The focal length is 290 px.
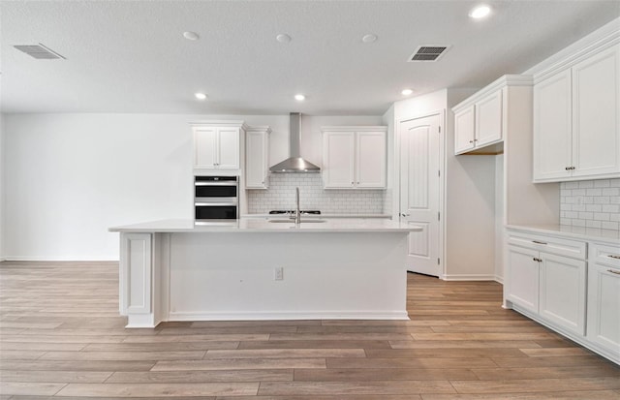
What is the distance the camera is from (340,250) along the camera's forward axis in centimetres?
277

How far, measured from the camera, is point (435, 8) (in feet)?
7.64

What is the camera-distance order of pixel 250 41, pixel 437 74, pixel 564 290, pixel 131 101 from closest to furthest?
pixel 564 290, pixel 250 41, pixel 437 74, pixel 131 101

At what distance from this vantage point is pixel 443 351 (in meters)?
2.19

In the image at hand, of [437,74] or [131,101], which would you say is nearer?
[437,74]

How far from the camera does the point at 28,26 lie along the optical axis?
2.59 m

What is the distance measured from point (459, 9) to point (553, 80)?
4.02 feet

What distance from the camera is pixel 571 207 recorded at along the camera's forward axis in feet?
9.52

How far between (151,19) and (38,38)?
1.29 m

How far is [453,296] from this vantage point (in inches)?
134

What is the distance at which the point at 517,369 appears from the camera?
6.44ft

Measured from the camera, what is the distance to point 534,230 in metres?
2.64

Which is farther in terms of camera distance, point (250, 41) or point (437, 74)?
point (437, 74)

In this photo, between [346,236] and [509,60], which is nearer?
[346,236]

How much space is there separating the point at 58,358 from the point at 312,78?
3718mm

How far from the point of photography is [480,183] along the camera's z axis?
4074 millimetres

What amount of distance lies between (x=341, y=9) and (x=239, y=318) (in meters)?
2.87

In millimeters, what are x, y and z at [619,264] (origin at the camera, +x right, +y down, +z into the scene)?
(2119, 444, 1969)

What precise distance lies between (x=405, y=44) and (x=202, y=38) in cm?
199

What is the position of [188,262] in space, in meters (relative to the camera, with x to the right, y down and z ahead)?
(-1.16, 0.60, 2.74)

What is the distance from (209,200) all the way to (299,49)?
2.98 meters

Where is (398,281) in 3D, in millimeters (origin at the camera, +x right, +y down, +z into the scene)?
(860, 789, 2789)

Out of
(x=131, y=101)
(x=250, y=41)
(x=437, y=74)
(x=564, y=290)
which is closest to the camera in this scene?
(x=564, y=290)
